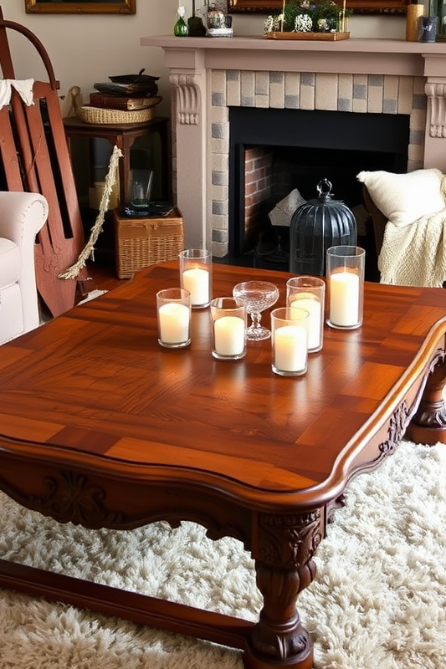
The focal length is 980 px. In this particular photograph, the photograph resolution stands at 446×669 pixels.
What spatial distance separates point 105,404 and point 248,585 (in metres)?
0.55

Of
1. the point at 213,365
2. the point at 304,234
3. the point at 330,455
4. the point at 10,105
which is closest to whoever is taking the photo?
the point at 330,455

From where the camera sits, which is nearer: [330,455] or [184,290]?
[330,455]

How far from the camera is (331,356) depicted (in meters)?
2.49

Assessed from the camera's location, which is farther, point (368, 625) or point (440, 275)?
point (440, 275)

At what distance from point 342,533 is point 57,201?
2.77 meters

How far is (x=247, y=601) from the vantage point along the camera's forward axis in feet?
7.51

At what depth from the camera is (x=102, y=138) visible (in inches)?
196

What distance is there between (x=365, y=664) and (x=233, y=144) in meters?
3.25

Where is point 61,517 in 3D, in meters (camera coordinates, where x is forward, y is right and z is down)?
(2.12, -0.34, 0.38)

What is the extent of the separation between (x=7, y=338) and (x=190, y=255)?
1.19m

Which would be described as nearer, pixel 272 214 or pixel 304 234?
pixel 304 234

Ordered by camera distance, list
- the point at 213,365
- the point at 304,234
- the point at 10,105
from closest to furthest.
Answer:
1. the point at 213,365
2. the point at 304,234
3. the point at 10,105

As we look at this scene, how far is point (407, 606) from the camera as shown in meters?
2.27

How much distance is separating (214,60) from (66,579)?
3.08m

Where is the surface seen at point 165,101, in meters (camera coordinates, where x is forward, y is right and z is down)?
(5.18, -0.31, -1.25)

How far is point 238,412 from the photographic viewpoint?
2.18 metres

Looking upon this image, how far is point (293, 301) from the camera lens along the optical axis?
257cm

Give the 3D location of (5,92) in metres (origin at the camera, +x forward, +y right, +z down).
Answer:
(4.56, -1.03, -1.15)

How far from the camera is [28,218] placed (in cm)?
384

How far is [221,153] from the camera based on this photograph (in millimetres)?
4888

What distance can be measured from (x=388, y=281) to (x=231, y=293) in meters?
1.32

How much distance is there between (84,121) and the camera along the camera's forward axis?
16.3ft
